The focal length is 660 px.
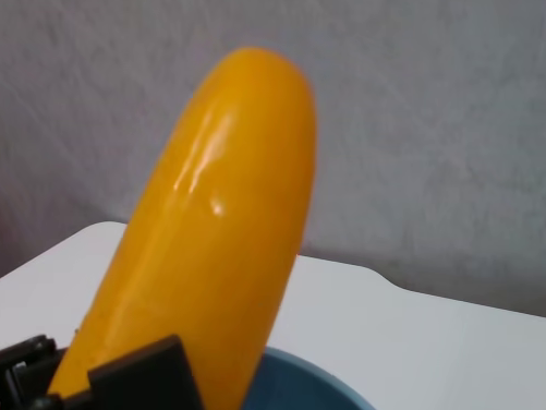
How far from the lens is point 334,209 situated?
25.54 inches

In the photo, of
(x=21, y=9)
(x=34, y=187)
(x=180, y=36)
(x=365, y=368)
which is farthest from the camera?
(x=34, y=187)

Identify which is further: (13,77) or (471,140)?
(13,77)

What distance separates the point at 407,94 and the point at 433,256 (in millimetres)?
155

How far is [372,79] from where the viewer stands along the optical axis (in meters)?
0.559

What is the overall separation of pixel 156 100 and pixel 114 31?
0.080 metres

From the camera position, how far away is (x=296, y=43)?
0.581 m

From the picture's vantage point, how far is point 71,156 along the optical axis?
0.828 m

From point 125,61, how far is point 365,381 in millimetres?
414

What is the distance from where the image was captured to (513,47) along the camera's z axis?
487mm

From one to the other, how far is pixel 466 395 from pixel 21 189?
686mm

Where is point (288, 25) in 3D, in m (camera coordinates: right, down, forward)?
(0.013, -0.155, 0.577)

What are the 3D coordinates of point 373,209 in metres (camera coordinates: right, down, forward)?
(0.095, 0.005, 0.623)

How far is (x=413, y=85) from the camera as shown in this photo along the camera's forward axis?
1.781ft

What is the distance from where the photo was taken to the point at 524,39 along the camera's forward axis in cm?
48.0

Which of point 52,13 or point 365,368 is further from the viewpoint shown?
point 52,13

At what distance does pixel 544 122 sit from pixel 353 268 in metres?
0.226

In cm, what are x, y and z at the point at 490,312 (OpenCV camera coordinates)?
(18.1, 8.9, 54.9)

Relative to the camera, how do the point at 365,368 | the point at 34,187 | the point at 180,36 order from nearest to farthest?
1. the point at 365,368
2. the point at 180,36
3. the point at 34,187

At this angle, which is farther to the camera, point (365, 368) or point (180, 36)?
point (180, 36)

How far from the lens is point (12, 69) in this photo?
31.54 inches

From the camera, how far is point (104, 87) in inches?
28.89

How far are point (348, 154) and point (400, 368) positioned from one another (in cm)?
20.3
